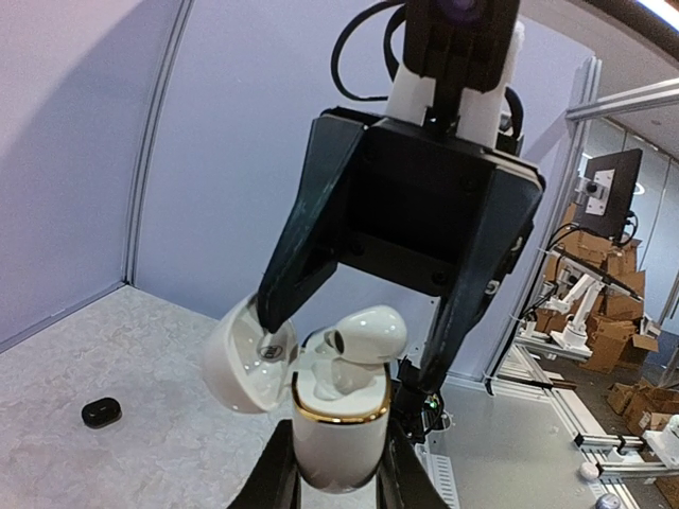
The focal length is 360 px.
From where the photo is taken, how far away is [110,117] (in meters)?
0.667

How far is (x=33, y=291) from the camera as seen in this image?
55.3 cm

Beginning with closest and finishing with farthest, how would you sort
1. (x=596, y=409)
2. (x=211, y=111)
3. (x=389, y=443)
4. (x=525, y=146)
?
(x=389, y=443)
(x=525, y=146)
(x=211, y=111)
(x=596, y=409)

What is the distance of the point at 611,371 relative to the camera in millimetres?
3061

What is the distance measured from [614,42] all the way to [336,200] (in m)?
3.876

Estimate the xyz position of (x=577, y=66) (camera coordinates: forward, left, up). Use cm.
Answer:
(68.0, -59.9, 45.5)

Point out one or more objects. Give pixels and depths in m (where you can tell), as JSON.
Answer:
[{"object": "bright strip", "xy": [656, 6]}, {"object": "glossy charging case", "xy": [337, 435], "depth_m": 0.066}]

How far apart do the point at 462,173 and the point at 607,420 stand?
10.533 ft

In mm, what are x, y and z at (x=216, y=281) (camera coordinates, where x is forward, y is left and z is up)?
(893, 308, -83)

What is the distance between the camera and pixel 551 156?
741mm

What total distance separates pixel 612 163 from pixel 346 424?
0.925m

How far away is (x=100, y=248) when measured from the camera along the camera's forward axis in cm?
77.0

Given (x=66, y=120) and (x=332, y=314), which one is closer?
(x=66, y=120)

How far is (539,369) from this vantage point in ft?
3.340

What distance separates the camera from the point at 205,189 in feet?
2.779

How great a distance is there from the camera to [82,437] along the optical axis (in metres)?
0.381

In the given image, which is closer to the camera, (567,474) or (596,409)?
(567,474)

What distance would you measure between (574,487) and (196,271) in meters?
1.014
